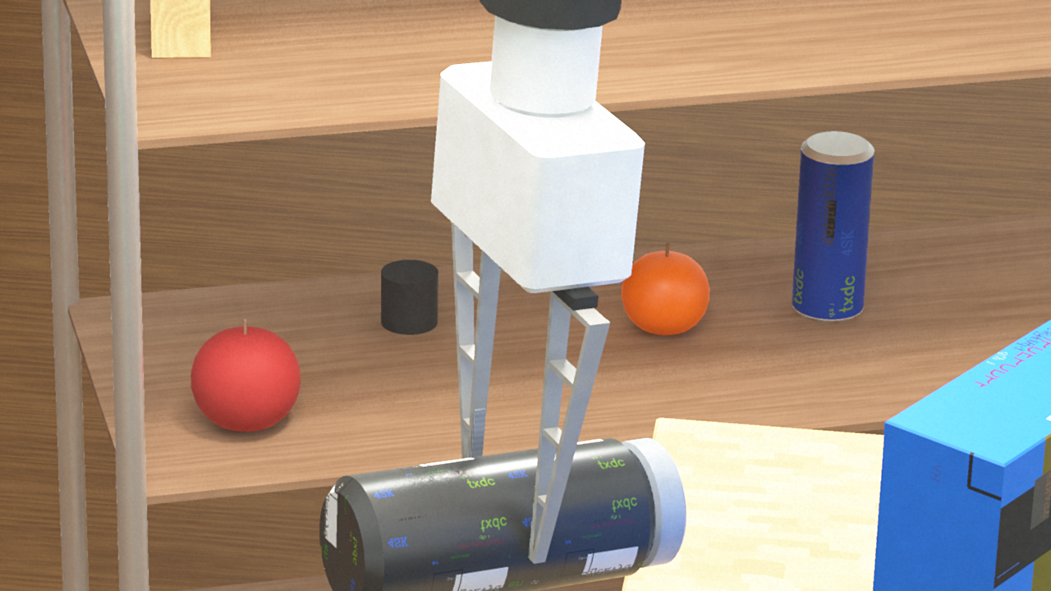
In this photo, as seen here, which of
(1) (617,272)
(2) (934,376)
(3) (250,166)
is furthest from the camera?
(3) (250,166)

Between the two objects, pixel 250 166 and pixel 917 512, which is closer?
pixel 917 512

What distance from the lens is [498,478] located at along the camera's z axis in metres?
1.539

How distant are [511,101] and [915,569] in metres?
0.247

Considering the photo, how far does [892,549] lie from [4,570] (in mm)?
2080

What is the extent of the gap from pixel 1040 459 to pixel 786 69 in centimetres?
110.6

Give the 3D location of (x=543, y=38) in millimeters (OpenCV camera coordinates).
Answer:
(7, -102, 1449)

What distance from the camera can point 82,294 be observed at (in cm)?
390.9

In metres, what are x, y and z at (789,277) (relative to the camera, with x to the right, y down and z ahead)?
(0.199, -0.013, 2.768)

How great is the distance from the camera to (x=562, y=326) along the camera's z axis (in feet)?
4.892

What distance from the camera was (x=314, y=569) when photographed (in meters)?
3.395

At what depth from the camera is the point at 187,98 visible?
94.17 inches

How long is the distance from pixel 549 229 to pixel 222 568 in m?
1.983

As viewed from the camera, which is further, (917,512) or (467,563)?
(467,563)

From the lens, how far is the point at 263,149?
13.999 feet

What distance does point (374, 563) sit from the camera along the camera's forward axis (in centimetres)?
150.8

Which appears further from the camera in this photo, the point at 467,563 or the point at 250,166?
the point at 250,166

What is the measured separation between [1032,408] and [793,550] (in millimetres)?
559

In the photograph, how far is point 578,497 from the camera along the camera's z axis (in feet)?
5.072

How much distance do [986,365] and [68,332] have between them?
138.0cm

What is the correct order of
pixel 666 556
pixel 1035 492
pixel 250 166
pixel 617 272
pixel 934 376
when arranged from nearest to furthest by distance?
pixel 1035 492 < pixel 617 272 < pixel 666 556 < pixel 934 376 < pixel 250 166

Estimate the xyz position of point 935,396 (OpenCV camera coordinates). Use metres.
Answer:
(0.157, 0.038, 1.402)

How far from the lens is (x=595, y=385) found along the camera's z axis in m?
2.600
